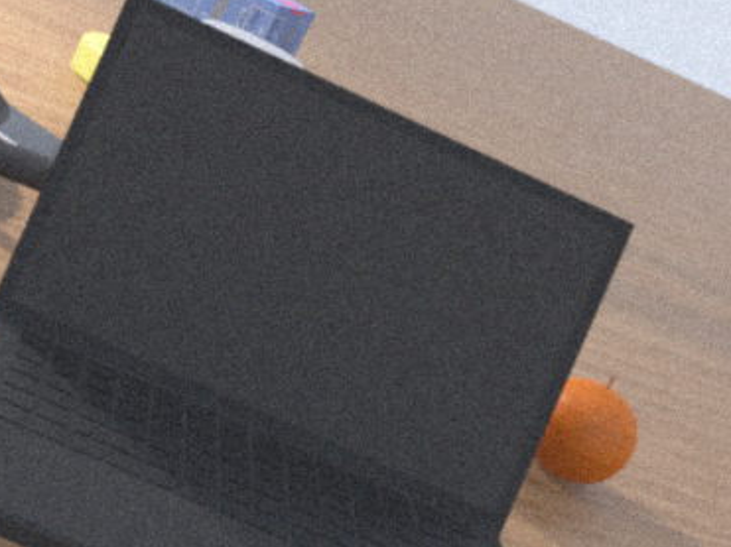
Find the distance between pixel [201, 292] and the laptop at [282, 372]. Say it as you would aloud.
sixty-one millimetres

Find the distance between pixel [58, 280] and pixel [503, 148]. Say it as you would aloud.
one thousand five hundred thirty-two millimetres

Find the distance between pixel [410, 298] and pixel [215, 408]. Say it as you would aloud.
one hundred twenty-one millimetres

